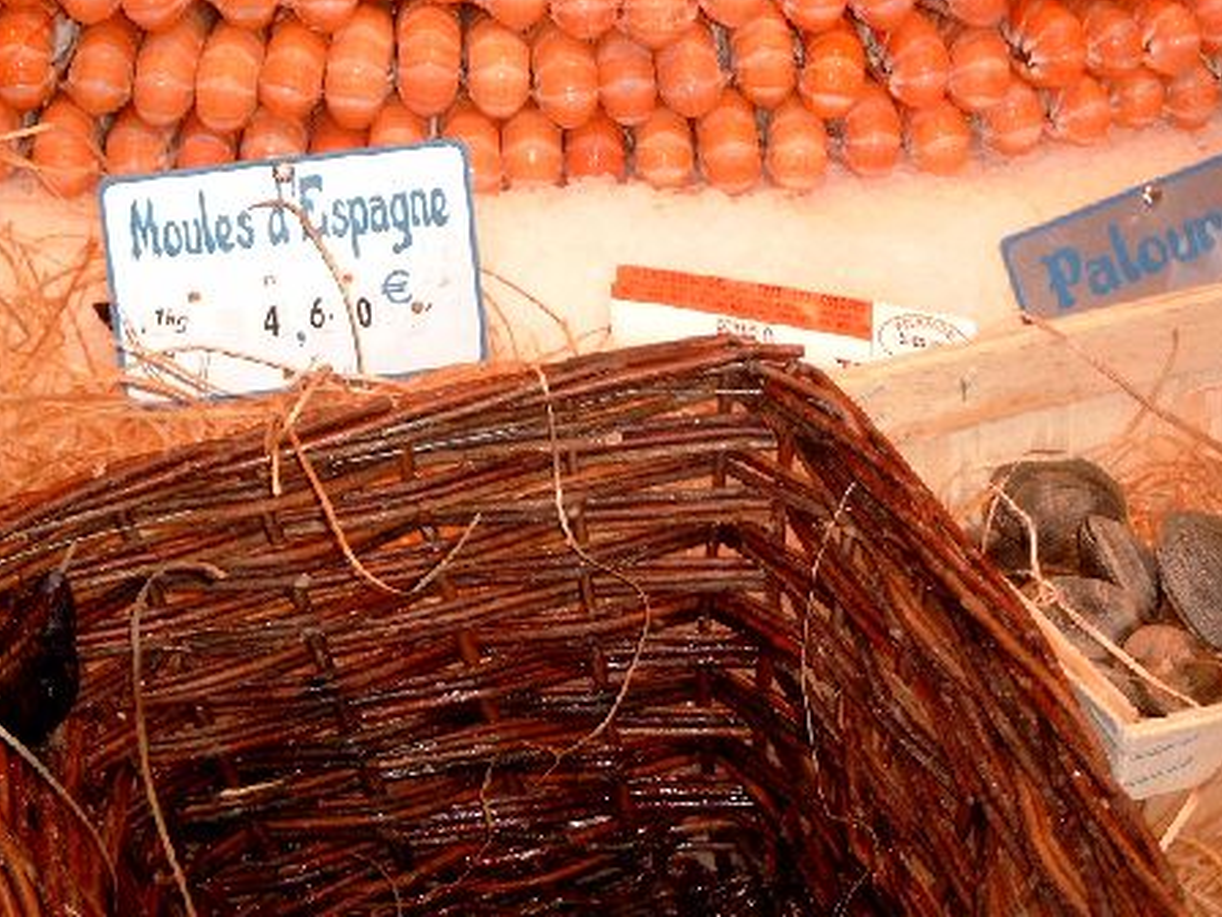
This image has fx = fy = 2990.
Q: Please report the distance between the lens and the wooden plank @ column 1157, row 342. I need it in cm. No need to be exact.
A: 122
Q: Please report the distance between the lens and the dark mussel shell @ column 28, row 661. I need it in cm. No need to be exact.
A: 98
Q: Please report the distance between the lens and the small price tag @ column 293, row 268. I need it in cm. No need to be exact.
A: 119
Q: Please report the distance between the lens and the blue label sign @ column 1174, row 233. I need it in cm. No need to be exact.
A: 130
